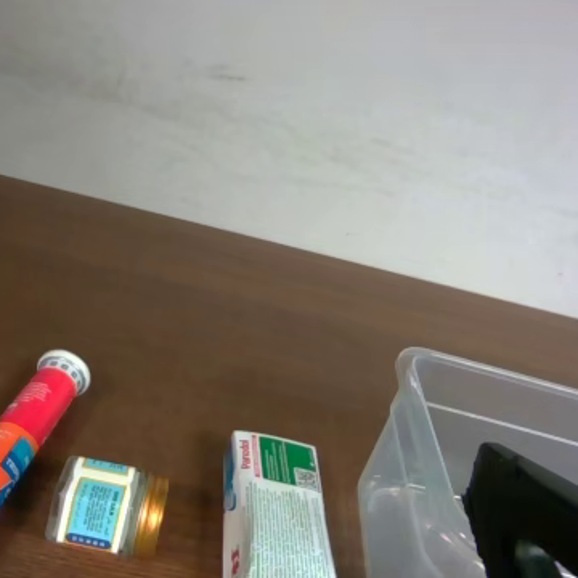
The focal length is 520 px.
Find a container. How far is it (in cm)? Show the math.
Pixel: (111, 496)
Edge pixels: (55, 495), (161, 518)
Size in the image = √((161 − 55)² + (518 − 495)²) = 108 px
Actual size ≈ 5.0 cm
Distance from the camera = focal length × actual size / size in the image = 520 × 5.0 / 108 = 24.1 cm
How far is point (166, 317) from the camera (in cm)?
44.2
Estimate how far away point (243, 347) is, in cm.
43.1
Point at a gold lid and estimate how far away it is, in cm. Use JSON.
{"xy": [158, 487], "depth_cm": 25.3}
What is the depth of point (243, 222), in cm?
62.2
